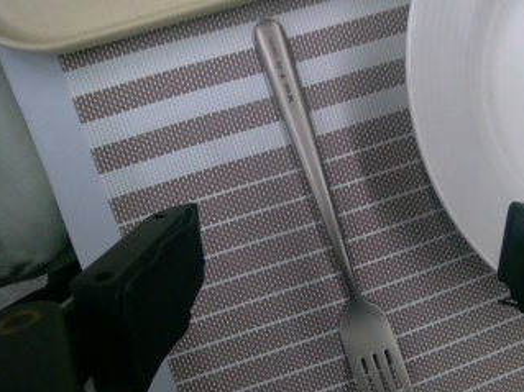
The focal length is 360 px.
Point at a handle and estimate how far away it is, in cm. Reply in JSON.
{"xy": [271, 38], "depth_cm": 15.3}
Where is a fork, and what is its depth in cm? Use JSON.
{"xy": [373, 353], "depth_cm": 16.9}
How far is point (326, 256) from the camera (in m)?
0.17
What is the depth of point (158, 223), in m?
0.08
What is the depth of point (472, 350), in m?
0.18
